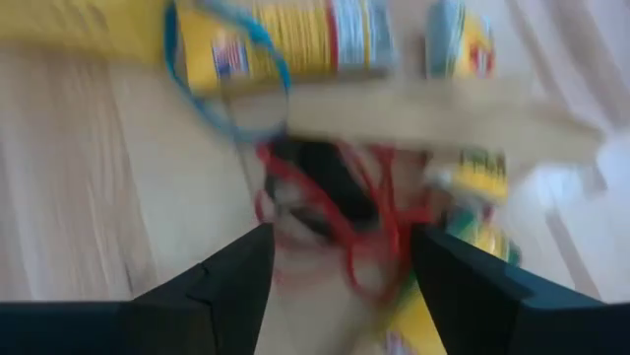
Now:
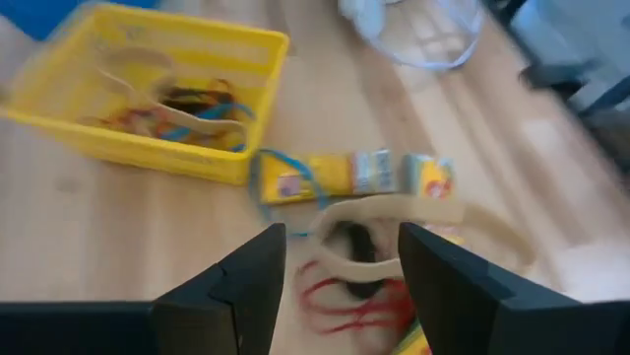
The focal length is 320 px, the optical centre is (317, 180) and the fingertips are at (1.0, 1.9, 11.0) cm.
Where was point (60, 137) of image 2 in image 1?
out of view
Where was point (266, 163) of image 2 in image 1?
[187, 20]
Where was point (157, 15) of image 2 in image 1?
out of view
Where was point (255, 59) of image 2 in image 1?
out of view
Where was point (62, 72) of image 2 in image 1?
out of view
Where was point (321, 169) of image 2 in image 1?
[282, 28]
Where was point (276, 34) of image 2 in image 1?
out of view
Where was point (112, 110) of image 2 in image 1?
out of view
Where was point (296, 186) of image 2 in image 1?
[244, 62]
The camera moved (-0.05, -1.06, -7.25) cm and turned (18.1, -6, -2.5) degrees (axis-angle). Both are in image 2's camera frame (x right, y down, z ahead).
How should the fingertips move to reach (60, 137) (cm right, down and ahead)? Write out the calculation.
Same point in image 1: out of view, so can't triangulate
Depth by eye ≈ 19.9 cm
Right of the camera ≈ -16.2 cm
Down from the camera ≈ -2.7 cm
Offset = (right, down, depth) - fingertips = (-16.2, -2.7, 19.9) - (1.0, 1.9, 11.0) = (-17.2, -4.6, 8.9) cm
Between the fingers? no
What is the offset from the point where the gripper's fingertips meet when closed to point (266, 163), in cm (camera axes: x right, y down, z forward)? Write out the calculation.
Same point in image 1: (187, 20)
Lens distortion: small
Corrected for the turn = (187, 20) rotated by (-18.1, 6, 2.5) degrees = (239, 132)
Parallax in y = 132 - 163 = -31 px
Pixels from centre = 132 - 180 = -48 px
Depth = (focal length × move down - pixels from centre × move ahead) / parallax = (320 × (-1.06) - (-48) × (-7.25)) / (-31) = (-339.2 - 348) / (-31) = -687.2 / (-31) = 22.2 cm
Right of the camera = (x - centre x) × depth / focal length = (266 - 317) × 22.2 / 320 = -3.5 cm
Down from the camera = (y - centre y) × depth / focal length = (163 - 180) × 22.2 / 320 = -1.2 cm
Offset = (right, down, depth) - fingertips = (-3.5, -1.2, 22.2) - (1.0, 1.9, 11.0) = (-4.5, -3.1, 11.2) cm
Between the fingers? no
